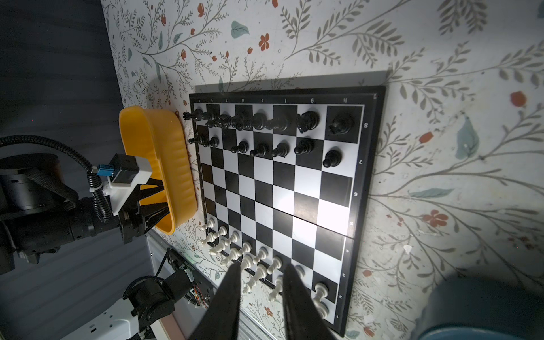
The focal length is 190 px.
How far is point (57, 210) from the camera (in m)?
0.273
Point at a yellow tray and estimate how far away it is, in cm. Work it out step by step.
Position in the image: (152, 129)
Endpoints: (146, 109), (175, 227)
Size in the image = sqrt((175 - 146)^2 + (227 - 109)^2) = 122 px
Physical size ≈ 21.0 cm
Distance from the camera = focal length * physical size / size in the image = 190 * 21.0 / 122 = 32.7 cm
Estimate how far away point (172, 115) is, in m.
0.370
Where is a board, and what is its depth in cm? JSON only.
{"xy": [293, 204], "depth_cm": 24.0}
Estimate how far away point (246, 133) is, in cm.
25.9
